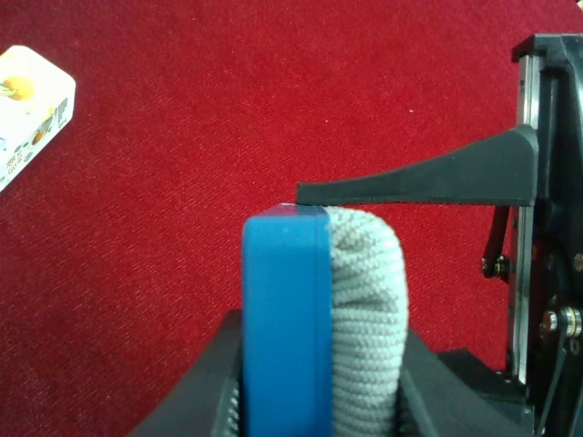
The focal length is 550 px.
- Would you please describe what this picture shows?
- A black mechanical gripper is positioned by a blue item and a ribbed, off-white fabric-like item above a red surface, with part of a white printed carton visible at the left edge.
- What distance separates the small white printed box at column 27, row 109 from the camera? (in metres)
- 0.302 m
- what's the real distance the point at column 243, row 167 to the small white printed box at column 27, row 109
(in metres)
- 0.143 m
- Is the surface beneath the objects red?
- Yes, it is red.
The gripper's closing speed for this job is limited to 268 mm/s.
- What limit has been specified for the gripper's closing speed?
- The closing speed is limited to 268 mm/s.
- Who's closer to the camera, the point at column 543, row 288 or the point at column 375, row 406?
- The point at column 375, row 406
